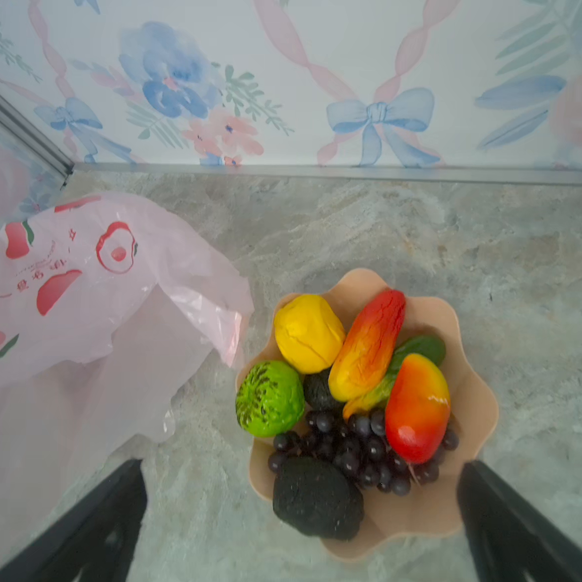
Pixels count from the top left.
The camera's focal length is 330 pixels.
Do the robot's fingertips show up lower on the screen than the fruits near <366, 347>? yes
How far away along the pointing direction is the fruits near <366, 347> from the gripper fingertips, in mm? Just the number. 202
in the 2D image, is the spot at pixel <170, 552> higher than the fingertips no
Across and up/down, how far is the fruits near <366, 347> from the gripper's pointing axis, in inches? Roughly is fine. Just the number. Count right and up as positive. 2, -4
